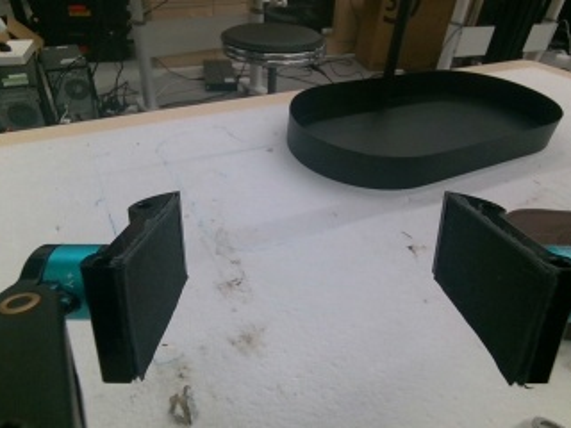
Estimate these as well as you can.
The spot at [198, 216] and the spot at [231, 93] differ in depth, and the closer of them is the spot at [198, 216].
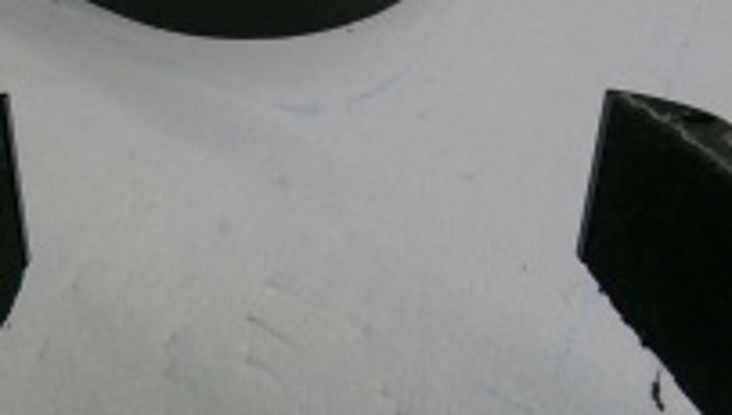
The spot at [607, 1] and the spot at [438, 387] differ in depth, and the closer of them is the spot at [438, 387].
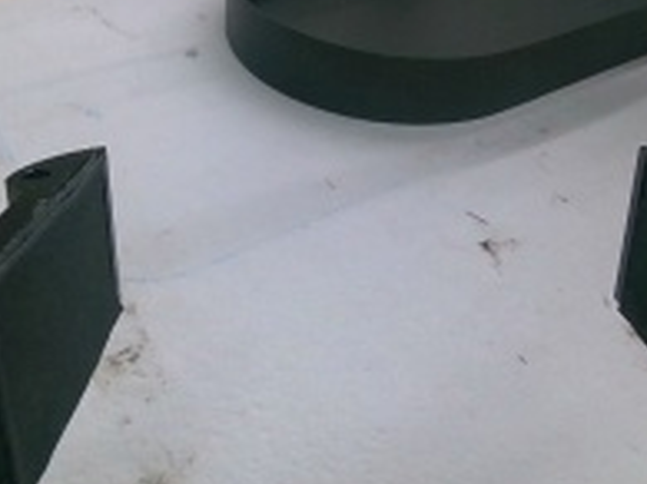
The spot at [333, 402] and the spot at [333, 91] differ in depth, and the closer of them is the spot at [333, 402].
